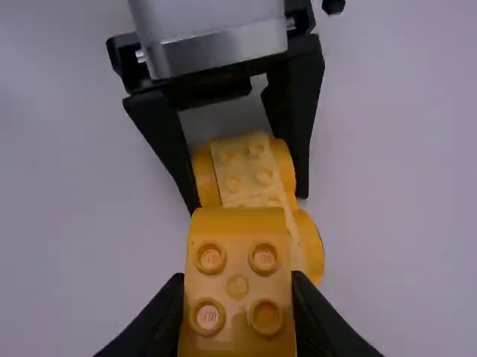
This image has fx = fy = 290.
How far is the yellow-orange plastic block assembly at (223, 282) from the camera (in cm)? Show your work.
Physical size ≈ 3.1 cm
Endpoints: (185, 282), (291, 282)
Size in the image = 291 − 185 = 106 px
Distance = focal length × physical size / size in the image = 290 × 3.1 / 106 = 8.5 cm
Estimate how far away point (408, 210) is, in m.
0.187
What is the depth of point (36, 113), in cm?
21.9
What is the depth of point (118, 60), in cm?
13.1
